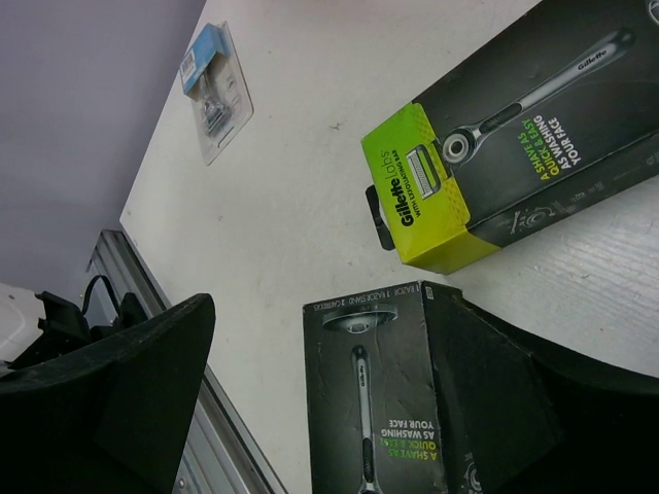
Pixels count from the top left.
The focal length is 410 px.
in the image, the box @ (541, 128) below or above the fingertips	above
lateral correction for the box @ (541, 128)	10.9 centimetres right
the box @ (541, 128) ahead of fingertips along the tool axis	9.2 centimetres
